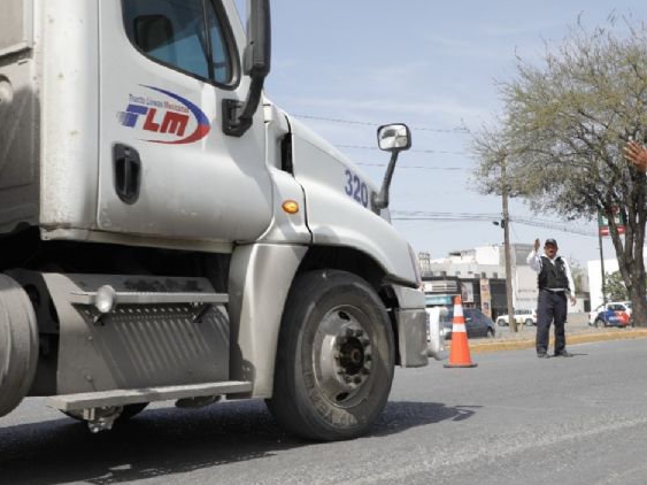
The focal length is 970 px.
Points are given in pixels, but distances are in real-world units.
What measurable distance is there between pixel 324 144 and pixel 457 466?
2.16 metres

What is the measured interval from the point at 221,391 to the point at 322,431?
2.81 feet

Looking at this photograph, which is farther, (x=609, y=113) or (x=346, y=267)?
(x=609, y=113)

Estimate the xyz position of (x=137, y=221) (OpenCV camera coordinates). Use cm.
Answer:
(-88, -10, 454)

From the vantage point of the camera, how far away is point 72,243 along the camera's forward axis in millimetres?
4659

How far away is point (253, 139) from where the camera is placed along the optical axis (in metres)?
5.26

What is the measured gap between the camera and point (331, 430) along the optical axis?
5.46 metres

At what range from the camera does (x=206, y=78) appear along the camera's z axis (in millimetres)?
5043

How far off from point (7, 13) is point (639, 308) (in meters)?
26.0

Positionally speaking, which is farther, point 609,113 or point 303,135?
point 609,113

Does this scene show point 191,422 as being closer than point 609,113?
Yes

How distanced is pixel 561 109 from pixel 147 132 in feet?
76.3

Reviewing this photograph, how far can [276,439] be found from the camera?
18.9ft

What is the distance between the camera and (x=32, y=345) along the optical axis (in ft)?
13.3

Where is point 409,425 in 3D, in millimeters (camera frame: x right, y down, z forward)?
(552, 1176, 6283)

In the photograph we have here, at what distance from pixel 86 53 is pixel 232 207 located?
3.61 ft

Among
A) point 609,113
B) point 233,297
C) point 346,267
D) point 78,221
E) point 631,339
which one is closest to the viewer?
point 78,221

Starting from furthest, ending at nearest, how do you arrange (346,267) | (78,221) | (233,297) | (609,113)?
1. (609,113)
2. (346,267)
3. (233,297)
4. (78,221)

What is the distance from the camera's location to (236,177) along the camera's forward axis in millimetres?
5068

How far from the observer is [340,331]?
556 cm

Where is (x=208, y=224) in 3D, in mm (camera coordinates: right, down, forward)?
(-581, -90, 4887)

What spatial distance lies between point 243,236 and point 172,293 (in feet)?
1.99

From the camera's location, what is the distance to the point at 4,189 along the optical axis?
4485 mm
